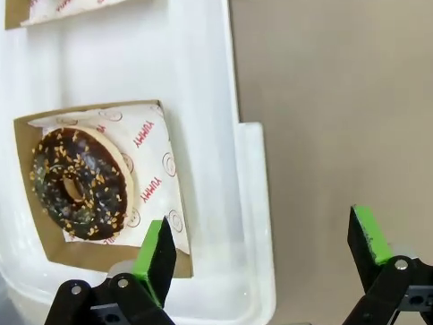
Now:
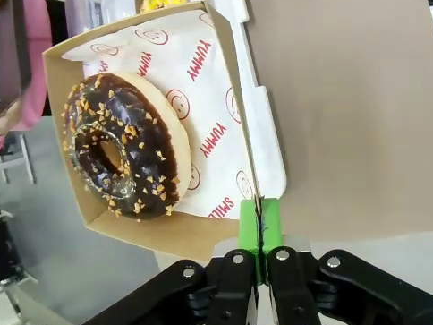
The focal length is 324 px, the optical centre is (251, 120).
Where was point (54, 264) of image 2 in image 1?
out of view
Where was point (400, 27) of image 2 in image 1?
out of view
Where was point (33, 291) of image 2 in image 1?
out of view
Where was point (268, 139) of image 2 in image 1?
[253, 234]
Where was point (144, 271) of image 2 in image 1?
hidden
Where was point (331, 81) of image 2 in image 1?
[389, 129]
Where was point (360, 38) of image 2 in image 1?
out of view
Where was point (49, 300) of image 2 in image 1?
out of view
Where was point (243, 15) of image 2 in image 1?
out of view
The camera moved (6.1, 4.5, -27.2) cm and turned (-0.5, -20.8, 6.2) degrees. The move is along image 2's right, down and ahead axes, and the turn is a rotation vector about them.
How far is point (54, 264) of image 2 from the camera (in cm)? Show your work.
Same point in image 1: out of view, so can't triangulate
Estimated depth ≈ 283.1 cm
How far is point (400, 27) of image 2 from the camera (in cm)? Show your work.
Same point in image 1: out of view, so can't triangulate
Estimated depth ≈ 39.0 cm
